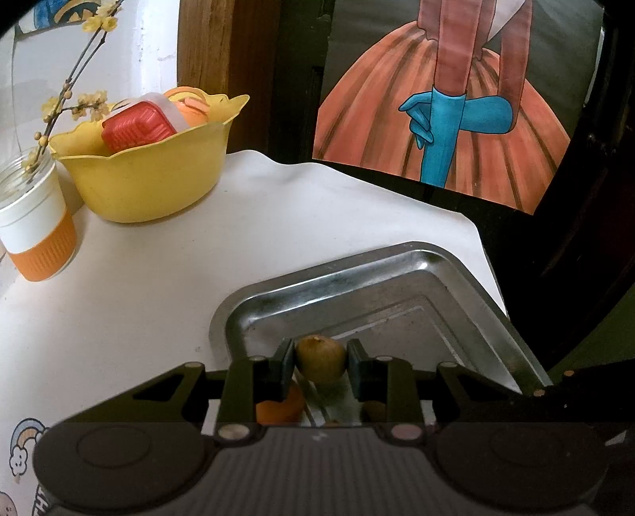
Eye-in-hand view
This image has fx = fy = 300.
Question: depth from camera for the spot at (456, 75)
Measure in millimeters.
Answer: It's roughly 424 mm from the lens.

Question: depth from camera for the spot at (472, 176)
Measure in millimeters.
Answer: It's roughly 574 mm from the lens.

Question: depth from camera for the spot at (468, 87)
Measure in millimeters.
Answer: It's roughly 436 mm from the lens.

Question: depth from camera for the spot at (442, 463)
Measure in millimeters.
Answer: It's roughly 44 mm from the lens.

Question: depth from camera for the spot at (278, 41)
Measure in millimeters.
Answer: It's roughly 414 mm from the lens.

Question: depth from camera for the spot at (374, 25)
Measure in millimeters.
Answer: It's roughly 380 mm from the lens.

